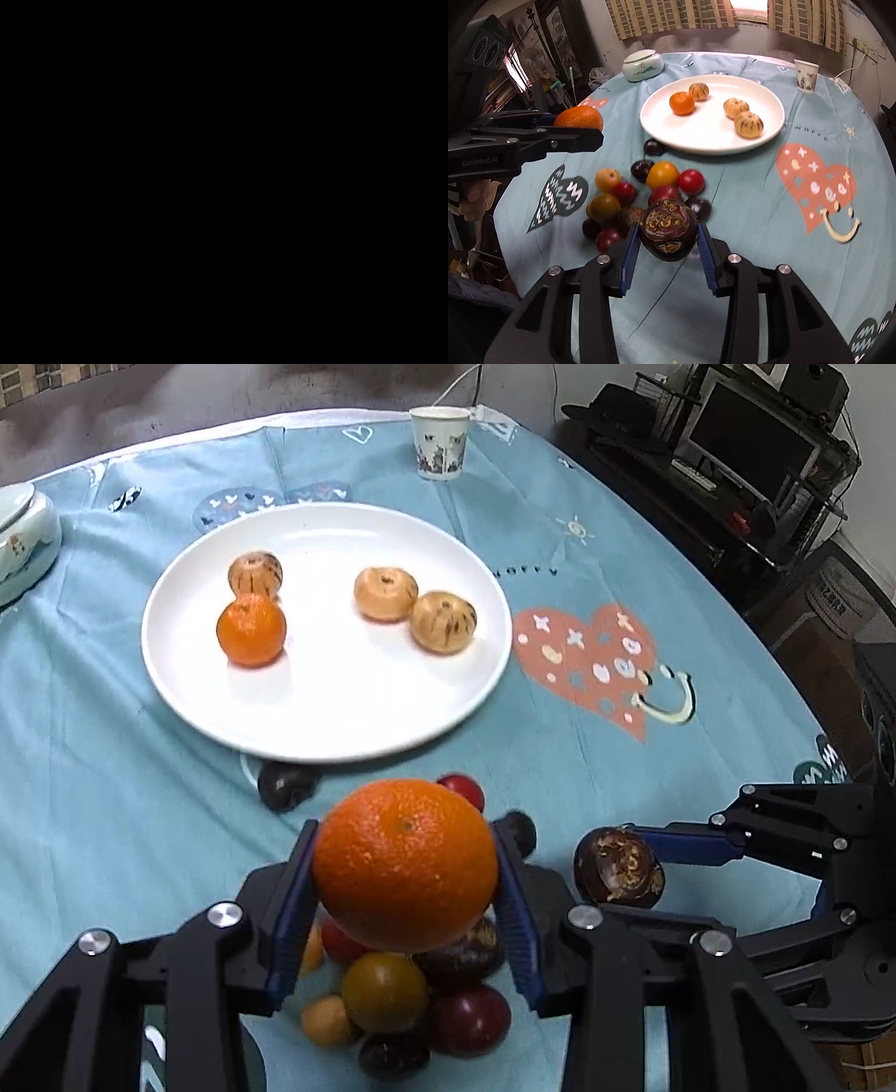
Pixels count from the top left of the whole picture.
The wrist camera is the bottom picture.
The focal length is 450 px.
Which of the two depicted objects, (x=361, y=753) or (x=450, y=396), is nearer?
(x=361, y=753)

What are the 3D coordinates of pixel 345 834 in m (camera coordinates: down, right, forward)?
(0.024, -0.022, 0.097)

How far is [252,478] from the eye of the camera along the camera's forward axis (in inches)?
16.26

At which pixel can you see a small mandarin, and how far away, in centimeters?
[252,631], 25.4 centimeters

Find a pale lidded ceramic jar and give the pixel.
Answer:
(4, 549)

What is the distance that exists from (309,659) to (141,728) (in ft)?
0.39

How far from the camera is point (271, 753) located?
21.5 centimetres

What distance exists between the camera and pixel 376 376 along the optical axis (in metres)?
0.88

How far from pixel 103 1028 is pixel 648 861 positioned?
0.610 feet

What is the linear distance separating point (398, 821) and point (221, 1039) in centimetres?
5.9

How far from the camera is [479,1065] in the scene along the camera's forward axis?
18.2 centimetres

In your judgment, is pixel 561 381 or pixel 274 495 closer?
pixel 274 495

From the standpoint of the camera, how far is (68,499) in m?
0.35

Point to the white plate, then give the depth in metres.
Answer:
(330,719), 0.267 metres

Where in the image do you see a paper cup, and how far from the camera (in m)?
(439, 442), 0.434 m

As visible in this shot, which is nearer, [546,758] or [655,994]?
[655,994]

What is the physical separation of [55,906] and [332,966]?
162 millimetres

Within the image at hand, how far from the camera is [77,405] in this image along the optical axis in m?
0.54

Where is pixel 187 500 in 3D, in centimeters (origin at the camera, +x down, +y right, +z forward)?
(-23.9, -26.8, 37.3)

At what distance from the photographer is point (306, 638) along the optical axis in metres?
0.30

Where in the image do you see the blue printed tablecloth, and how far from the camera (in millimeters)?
[58, 763], 208 millimeters

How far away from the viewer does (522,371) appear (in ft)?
3.25
